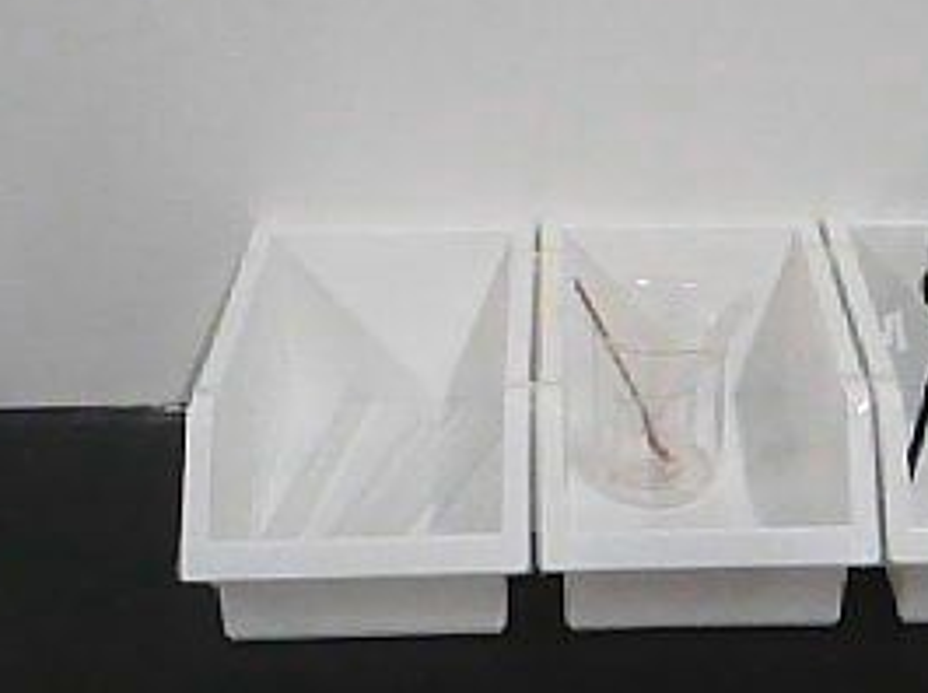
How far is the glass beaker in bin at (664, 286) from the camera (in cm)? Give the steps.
Real span ~ 9.1 cm
Edges: (583, 281), (744, 292)
Span in pixels = sqrt((744 - 583)**2 + (292 - 281)**2) = 161 px
Focal length ~ 1720 px
Depth = focal length * real span / span in pixels = 1720 * 9.1 / 161 = 97.2 cm
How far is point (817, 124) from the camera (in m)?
0.939
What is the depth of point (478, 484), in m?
0.920
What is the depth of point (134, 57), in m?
0.906
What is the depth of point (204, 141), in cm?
92.5
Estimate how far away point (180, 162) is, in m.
0.928
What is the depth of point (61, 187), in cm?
93.8
